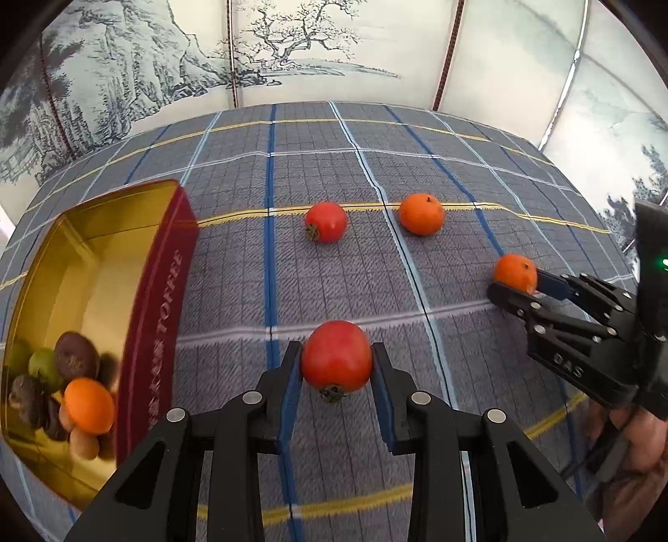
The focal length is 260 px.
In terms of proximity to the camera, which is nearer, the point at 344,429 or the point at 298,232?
the point at 344,429

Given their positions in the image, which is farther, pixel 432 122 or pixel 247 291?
pixel 432 122

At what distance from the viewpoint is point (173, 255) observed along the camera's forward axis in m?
0.149

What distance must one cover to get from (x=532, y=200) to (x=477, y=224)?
0.539 ft

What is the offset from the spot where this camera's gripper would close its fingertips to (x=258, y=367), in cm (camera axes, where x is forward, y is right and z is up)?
(1.0, -4.5, -1.5)

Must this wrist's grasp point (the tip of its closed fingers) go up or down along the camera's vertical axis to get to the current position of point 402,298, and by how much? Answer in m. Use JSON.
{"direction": "up", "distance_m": 0.023}

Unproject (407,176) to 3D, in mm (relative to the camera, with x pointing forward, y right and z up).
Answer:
(260, 80, 117)

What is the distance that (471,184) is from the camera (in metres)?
0.269

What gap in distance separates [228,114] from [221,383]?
432 mm

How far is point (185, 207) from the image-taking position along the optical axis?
0.545 ft

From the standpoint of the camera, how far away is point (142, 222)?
0.187 m

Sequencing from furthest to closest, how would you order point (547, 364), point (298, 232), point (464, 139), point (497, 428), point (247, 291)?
1. point (464, 139)
2. point (298, 232)
3. point (247, 291)
4. point (547, 364)
5. point (497, 428)

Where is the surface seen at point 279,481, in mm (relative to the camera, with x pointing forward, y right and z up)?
(105, -30, -107)

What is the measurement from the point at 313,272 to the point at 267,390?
0.357 ft

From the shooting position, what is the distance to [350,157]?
10.72 inches

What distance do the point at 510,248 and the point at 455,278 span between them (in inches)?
3.57

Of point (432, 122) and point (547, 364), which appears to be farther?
point (432, 122)

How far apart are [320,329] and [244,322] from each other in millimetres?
69

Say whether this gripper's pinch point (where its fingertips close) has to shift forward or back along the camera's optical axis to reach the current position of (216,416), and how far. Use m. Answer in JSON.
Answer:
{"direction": "back", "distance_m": 0.060}

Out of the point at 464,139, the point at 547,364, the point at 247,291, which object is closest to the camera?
the point at 547,364

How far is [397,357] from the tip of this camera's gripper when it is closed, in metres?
0.046

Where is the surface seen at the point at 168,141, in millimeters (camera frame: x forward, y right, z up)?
(298, -265, 222)

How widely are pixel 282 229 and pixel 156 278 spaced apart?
10.7 centimetres

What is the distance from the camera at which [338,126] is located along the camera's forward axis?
0.323m

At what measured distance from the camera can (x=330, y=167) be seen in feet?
0.846

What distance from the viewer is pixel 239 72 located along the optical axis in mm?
392

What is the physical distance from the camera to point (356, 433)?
0.406 feet
